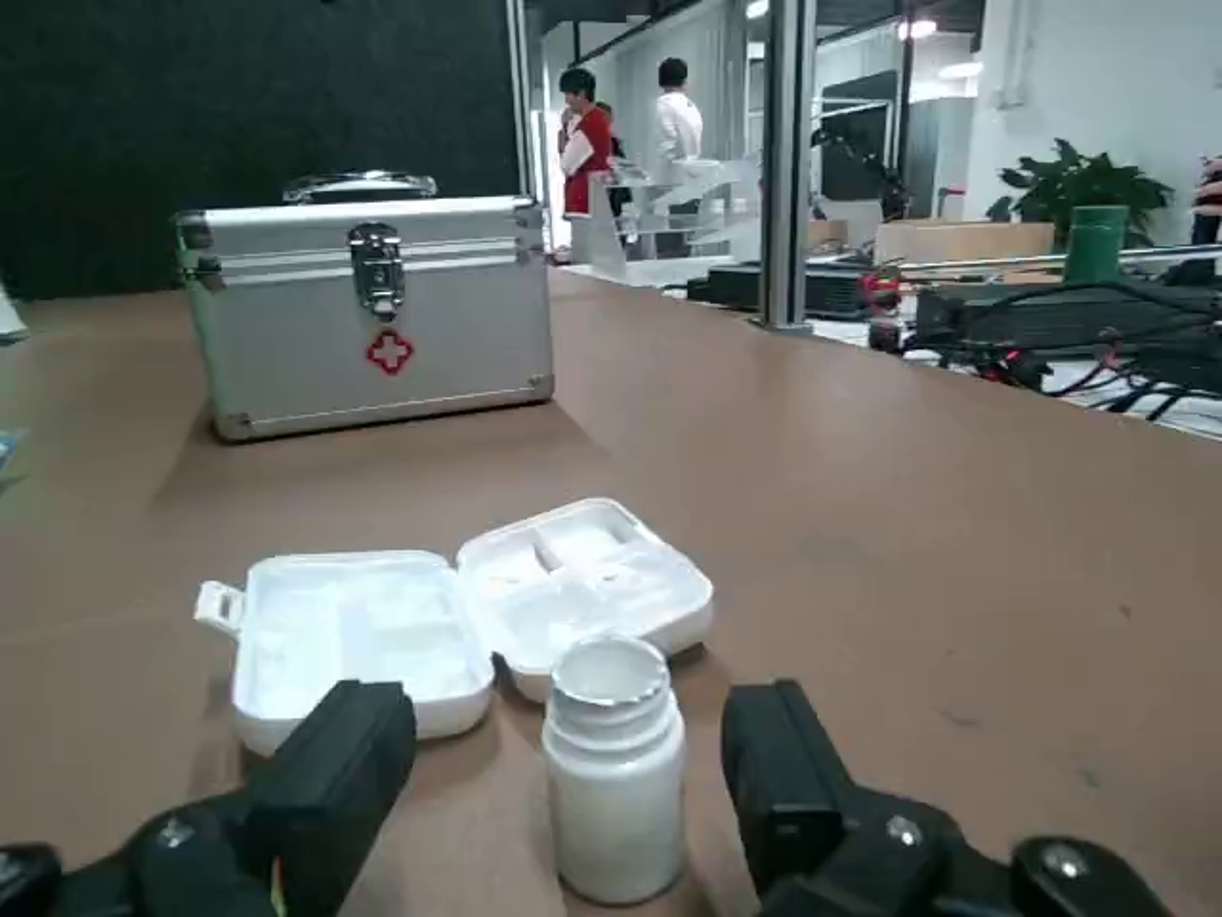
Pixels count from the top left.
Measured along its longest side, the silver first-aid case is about 24.0 centimeters.
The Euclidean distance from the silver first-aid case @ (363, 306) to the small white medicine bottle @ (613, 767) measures 44.0 centimeters.
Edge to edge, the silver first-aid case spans 15.3 centimeters.
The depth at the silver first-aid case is 51.9 centimeters.
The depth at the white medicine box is 27.0 centimeters.
